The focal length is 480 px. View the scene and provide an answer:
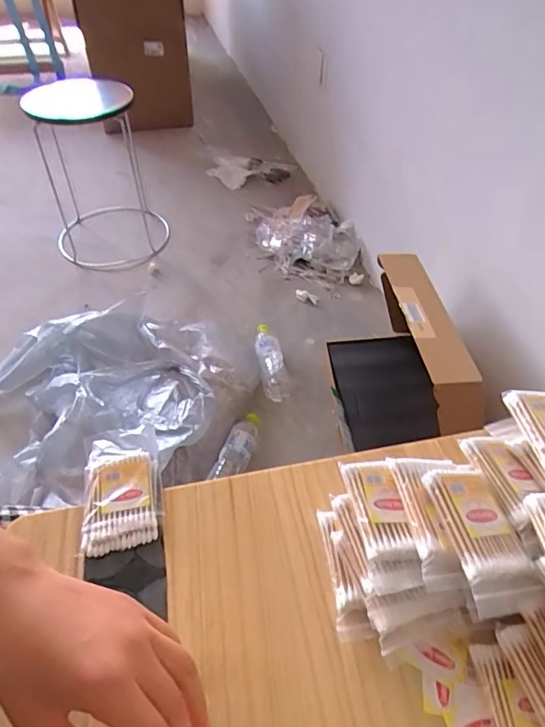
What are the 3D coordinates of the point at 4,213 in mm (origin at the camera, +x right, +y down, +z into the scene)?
(-919, -515, 1658)

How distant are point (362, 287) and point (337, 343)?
31.0 cm

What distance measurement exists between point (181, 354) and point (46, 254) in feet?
2.598

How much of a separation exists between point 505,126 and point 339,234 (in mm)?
585

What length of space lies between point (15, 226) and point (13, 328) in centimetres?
46.9

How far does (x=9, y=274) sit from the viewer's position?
5.005 ft

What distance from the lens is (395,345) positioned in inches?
45.69

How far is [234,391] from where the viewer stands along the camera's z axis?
1.062 meters

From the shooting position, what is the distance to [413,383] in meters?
1.075

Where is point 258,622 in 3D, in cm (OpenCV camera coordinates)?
(-1.0, 19.0, 35.5)

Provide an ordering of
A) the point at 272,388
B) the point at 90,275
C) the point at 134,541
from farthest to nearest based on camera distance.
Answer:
the point at 90,275 > the point at 272,388 > the point at 134,541

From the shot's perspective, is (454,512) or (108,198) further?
(108,198)

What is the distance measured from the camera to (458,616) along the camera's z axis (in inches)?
13.48

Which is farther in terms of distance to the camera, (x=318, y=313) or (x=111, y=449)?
(x=318, y=313)

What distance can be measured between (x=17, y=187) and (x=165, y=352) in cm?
106.9

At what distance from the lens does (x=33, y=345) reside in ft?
3.761

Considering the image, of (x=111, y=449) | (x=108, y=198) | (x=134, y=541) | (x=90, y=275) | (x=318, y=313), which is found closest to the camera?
(x=134, y=541)

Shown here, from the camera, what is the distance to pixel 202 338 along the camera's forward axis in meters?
1.139

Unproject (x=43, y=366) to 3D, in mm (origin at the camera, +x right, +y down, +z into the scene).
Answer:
(-537, 6, 1132)

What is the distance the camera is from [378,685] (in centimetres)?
32.6

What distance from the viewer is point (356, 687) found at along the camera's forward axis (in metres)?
0.326

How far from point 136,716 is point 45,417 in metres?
0.906

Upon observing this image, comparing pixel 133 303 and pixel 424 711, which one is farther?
pixel 133 303
